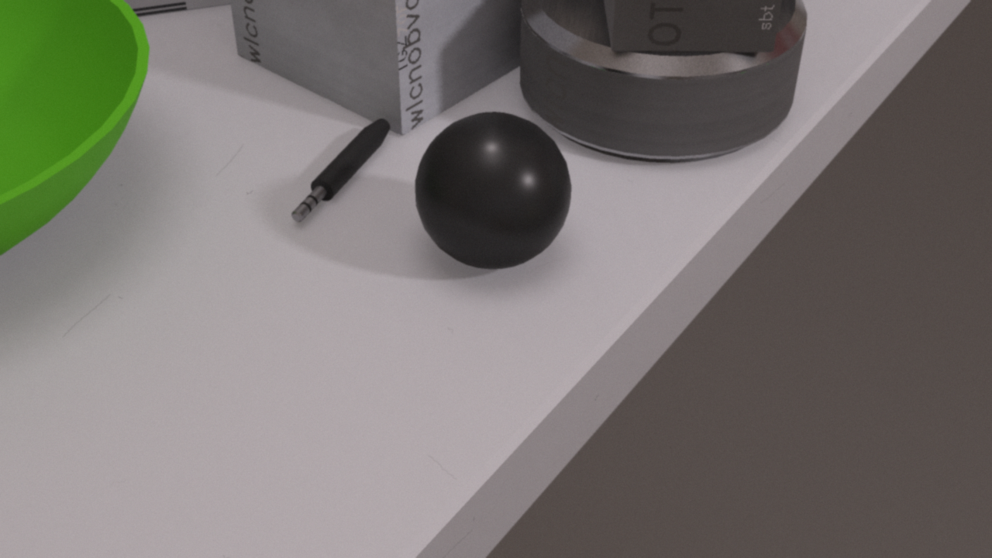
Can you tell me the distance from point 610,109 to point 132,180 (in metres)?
0.137

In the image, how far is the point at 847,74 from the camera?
40.0cm

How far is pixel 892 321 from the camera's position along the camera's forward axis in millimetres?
1656

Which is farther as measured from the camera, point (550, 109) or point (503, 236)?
point (550, 109)

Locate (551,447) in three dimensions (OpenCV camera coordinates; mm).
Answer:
(13, 40, 294)

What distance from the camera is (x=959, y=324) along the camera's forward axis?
5.419 ft

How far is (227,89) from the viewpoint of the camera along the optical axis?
1.284ft

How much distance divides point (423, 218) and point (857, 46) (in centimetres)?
18.6

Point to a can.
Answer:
(652,86)

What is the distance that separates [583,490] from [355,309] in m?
1.147

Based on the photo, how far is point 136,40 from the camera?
331 millimetres

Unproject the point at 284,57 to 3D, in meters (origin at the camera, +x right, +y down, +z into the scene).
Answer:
(-0.067, -0.070, 0.390)

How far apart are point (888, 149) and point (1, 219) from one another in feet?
6.113

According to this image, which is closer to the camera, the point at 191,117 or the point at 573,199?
the point at 573,199

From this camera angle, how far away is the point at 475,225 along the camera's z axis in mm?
298

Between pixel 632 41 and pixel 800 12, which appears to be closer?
pixel 632 41

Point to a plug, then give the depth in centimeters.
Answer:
[343,167], 34.7 centimeters

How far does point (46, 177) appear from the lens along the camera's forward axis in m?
0.281

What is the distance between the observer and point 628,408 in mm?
1526
